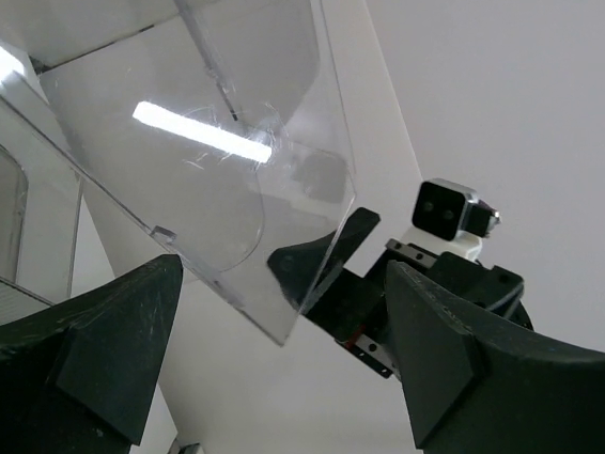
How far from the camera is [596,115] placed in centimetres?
67.2

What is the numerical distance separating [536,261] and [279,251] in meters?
0.606

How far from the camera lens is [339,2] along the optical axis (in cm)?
66.5

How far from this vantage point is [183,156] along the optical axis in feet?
0.886

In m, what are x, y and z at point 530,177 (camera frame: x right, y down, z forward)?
(0.376, -0.081, 0.690)

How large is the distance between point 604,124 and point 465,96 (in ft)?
0.750

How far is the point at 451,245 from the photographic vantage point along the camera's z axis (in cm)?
33.5

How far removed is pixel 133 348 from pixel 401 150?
0.642 m

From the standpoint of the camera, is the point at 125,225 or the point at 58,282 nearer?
the point at 58,282

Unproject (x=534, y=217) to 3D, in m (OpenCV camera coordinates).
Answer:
(0.388, -0.016, 0.700)

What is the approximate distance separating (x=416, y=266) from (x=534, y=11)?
569 millimetres

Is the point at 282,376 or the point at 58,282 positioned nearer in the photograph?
the point at 58,282

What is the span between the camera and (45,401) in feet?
0.236

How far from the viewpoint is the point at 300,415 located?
0.784 m

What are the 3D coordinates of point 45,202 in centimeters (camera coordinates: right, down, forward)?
(-23.3, -2.2, 37.5)

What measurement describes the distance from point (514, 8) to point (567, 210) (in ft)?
1.109

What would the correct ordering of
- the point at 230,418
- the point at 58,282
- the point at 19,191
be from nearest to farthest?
1. the point at 58,282
2. the point at 19,191
3. the point at 230,418

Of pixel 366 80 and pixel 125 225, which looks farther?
pixel 125 225

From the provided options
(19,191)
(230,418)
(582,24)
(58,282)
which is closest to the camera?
(58,282)

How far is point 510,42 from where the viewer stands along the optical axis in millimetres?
661

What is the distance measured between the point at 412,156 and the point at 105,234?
0.550 meters

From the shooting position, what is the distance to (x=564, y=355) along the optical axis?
6.6 cm

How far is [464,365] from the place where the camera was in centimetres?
8.0
